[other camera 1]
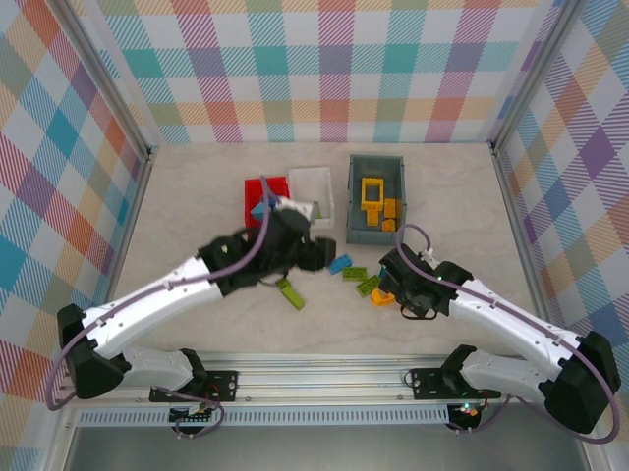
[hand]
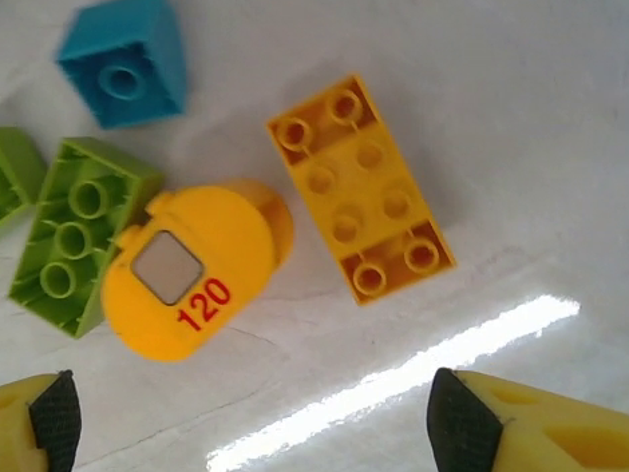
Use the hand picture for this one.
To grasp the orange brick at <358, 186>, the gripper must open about 3.1 centimetres.
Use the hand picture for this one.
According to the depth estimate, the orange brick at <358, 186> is 15.3 centimetres from the camera.
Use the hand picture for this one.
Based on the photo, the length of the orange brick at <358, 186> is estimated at 6.1 centimetres.
